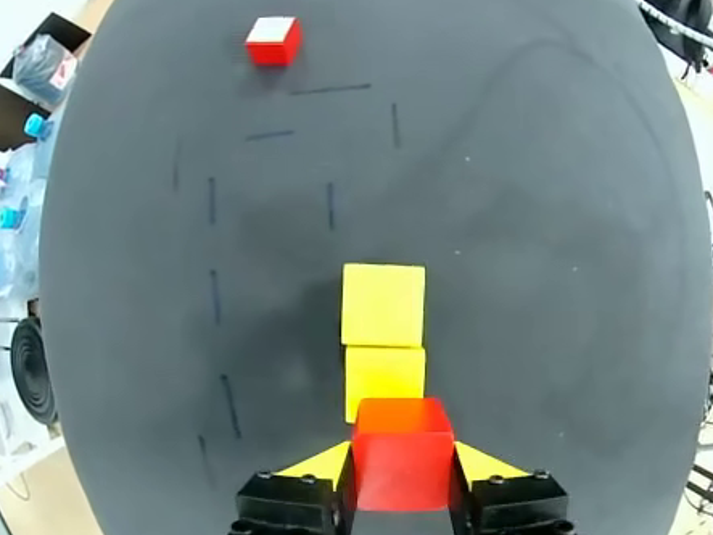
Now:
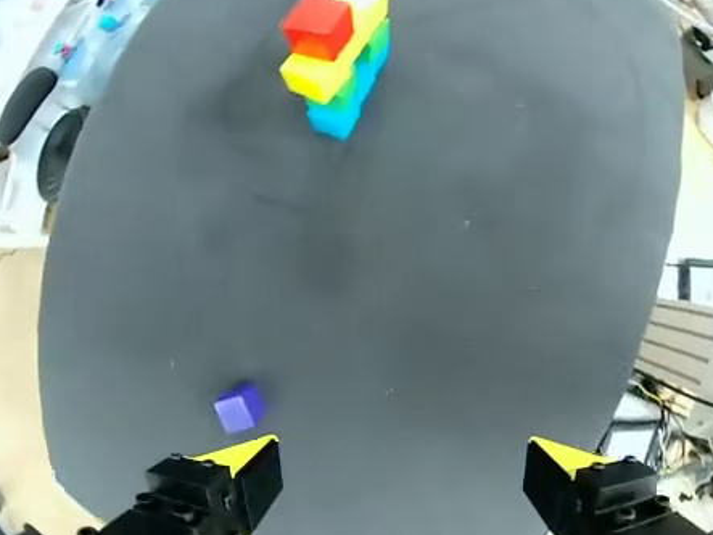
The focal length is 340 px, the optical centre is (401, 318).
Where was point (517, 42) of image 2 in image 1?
[537, 165]
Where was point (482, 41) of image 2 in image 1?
[500, 188]
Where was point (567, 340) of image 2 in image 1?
[650, 457]
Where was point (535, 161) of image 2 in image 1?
[602, 332]
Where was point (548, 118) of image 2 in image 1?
[600, 267]
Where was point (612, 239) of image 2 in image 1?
[673, 353]
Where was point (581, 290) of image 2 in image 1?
[656, 416]
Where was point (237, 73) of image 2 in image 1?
[216, 372]
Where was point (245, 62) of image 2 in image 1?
[215, 351]
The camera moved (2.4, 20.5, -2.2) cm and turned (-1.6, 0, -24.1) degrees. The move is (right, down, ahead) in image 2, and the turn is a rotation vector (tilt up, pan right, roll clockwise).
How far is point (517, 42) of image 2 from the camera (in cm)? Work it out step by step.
Same point in image 1: (537, 165)
Lens distortion: too large to triangulate
Depth ≈ 23.9 cm
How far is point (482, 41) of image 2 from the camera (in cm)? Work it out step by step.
Same point in image 1: (500, 188)
Lens distortion: too large to triangulate
Depth ≈ 23.8 cm
